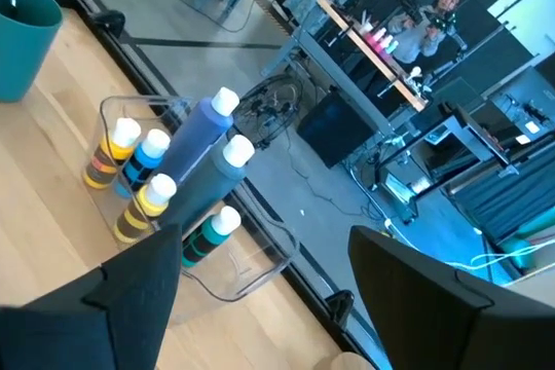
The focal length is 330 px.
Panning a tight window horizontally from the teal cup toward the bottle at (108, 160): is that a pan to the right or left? right
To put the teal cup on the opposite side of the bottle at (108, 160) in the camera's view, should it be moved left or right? right
